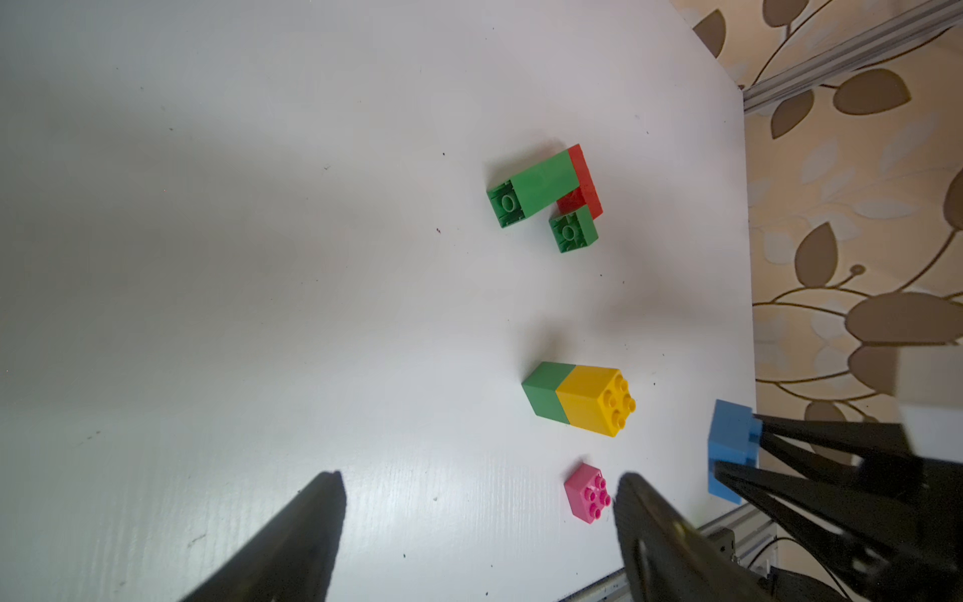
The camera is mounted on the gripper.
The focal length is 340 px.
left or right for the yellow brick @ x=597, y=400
Right
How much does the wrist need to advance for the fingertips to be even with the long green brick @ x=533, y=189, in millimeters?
208 millimeters
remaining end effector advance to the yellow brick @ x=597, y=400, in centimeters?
11.0 centimeters
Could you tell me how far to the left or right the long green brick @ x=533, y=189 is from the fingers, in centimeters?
Right: 4.1 centimeters
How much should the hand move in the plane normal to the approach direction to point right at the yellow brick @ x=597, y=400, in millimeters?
Right: 78 millimeters; down: 69 millimeters
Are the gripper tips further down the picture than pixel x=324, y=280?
Yes
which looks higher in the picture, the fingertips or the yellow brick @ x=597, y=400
The yellow brick @ x=597, y=400
